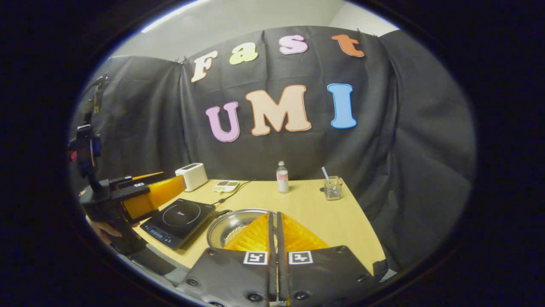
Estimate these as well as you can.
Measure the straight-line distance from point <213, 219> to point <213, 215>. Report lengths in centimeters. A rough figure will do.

5 centimeters

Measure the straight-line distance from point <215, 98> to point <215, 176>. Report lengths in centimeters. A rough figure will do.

69 centimeters

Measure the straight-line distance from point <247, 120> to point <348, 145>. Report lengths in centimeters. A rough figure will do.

68 centimeters

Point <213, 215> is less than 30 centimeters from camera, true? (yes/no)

No

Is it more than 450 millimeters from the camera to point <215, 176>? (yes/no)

Yes

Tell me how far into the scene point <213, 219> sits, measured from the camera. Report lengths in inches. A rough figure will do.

21 inches

